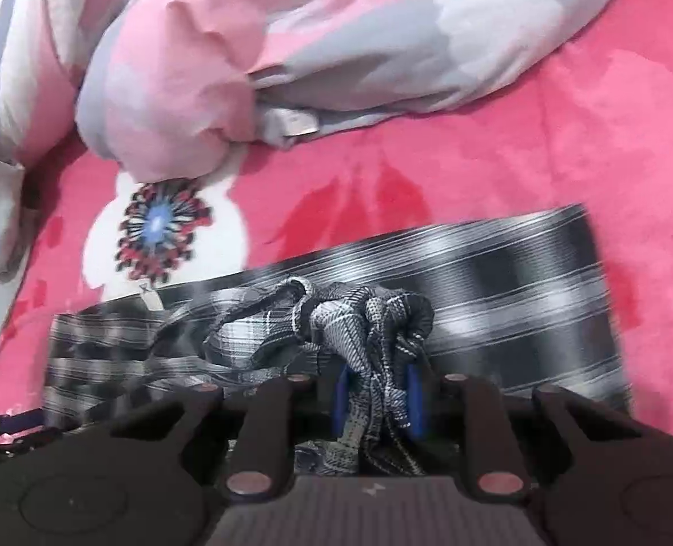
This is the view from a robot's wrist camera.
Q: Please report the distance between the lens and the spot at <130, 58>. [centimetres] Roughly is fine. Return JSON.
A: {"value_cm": 28}
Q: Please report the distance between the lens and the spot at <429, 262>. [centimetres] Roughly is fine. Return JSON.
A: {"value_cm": 27}
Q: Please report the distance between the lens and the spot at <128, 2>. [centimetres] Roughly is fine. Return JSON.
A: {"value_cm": 32}
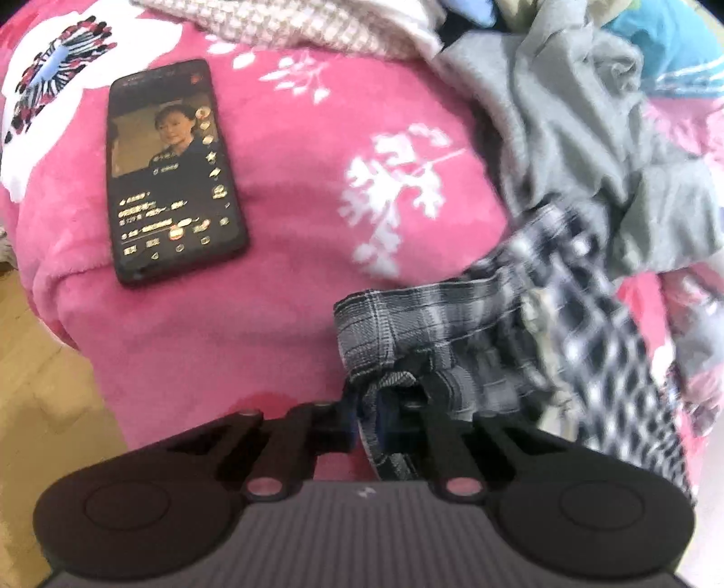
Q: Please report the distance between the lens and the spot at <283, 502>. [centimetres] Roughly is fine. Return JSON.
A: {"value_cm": 6}
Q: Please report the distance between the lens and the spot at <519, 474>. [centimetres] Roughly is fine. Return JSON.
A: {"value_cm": 6}
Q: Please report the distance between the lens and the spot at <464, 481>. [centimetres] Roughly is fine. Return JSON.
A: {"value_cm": 6}
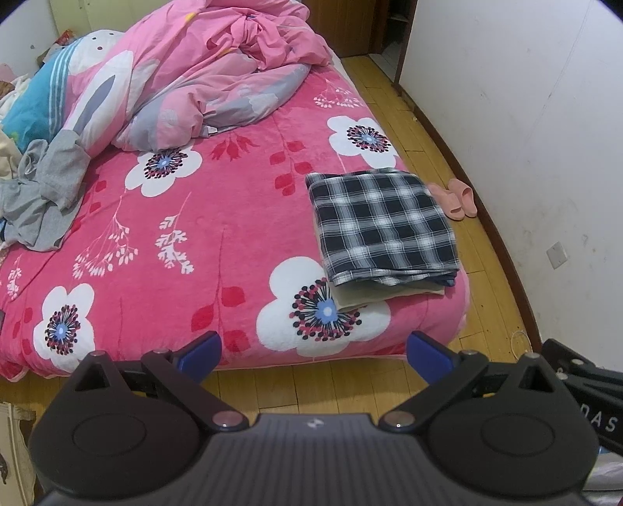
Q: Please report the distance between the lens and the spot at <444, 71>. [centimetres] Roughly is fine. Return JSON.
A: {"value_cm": 123}
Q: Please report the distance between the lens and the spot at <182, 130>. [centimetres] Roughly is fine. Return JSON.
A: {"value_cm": 68}
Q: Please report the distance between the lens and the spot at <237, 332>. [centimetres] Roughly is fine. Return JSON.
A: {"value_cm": 50}
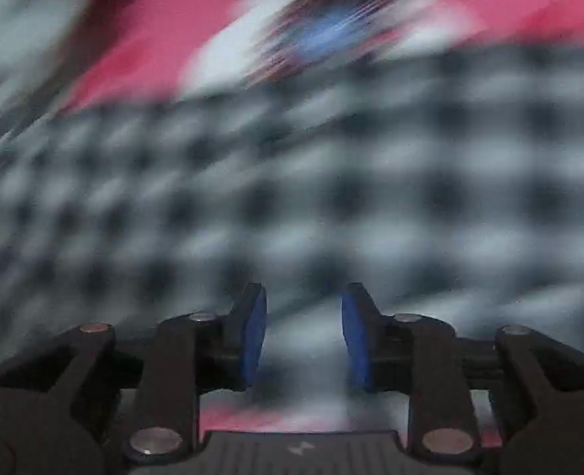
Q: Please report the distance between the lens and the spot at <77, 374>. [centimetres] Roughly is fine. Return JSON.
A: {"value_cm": 7}
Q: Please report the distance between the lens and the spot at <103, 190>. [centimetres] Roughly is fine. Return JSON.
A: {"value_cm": 39}
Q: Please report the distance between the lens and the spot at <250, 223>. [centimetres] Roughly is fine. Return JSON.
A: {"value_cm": 33}
